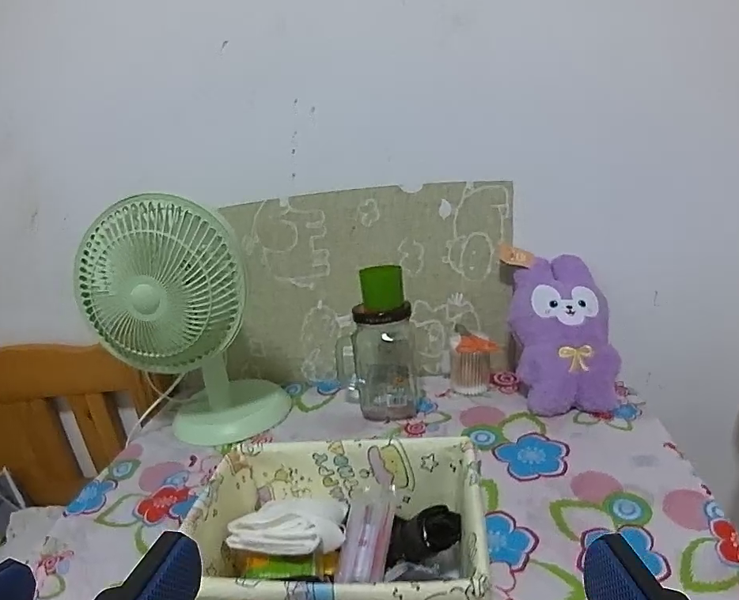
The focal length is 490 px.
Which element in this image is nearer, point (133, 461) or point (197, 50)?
point (133, 461)

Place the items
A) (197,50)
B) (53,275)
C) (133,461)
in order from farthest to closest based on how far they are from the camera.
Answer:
(53,275)
(197,50)
(133,461)

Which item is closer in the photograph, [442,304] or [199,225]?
[199,225]

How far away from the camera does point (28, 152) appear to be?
27.69 inches

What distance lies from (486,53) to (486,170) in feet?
0.572

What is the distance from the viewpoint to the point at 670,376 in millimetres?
686

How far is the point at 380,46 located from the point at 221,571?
0.653 m

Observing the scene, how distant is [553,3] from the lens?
0.576 meters

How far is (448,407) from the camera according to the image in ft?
2.026

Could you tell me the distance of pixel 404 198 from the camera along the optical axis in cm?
67.6

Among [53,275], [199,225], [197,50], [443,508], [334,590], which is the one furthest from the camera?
[53,275]

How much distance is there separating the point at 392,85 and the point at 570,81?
0.813ft

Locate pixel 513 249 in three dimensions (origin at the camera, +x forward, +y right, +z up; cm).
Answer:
(66.5, 19.9, 7.6)

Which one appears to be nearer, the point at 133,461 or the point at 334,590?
the point at 334,590

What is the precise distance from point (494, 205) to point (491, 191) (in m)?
0.021

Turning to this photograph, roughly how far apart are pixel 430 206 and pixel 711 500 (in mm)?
511

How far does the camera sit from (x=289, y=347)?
0.748 meters

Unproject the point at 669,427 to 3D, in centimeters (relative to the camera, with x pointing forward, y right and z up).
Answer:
(70.3, 51.8, -19.7)

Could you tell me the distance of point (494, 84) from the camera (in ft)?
2.041

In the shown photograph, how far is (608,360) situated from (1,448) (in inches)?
47.00

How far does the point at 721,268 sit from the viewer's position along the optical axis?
25.00 inches

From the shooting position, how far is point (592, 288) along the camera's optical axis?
0.612 m

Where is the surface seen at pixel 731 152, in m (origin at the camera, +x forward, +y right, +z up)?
(0.589, 0.553, 0.269)
